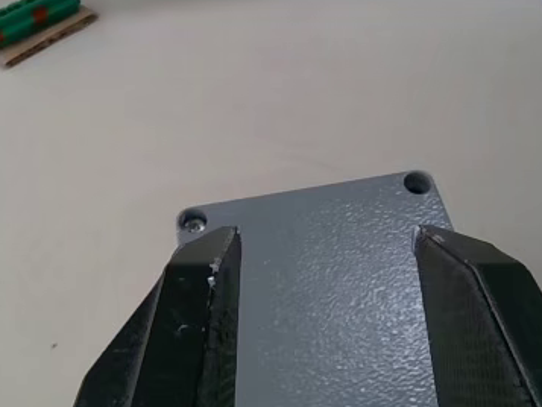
- Quick check: how far is the grey lid at column 331, row 319 from the surface at column 230, row 219? In millimeters, please. Reply in plain English.
- Just about 36 mm.
- What's the z-distance of the grey lid at column 331, row 319 from the camera? In millimeters, please. Reply in plain English.
- The camera is 134 mm from the grey lid at column 331, row 319.
- Distance of the surface at column 230, row 219 from camera < 300 mm? (Y/N)
- Y
- What's the camera's distance to the surface at column 116, row 374? In millimeters, please. Reply in plain English.
- 66 mm, roughly.
- Along the camera's optical axis, how much farther is the surface at column 527, row 46 than the surface at column 22, row 269? In millimeters, please. Reply in plain English.
- 56 mm, approximately.
- What's the camera depth reading for the surface at column 181, row 400? In millimeters, please. Reply in plain English.
- 61 mm from the camera.
- In this picture, how far from the camera is the surface at column 286, row 356? In millimeters, please. Reply in plain English.
- Approximately 130 mm.
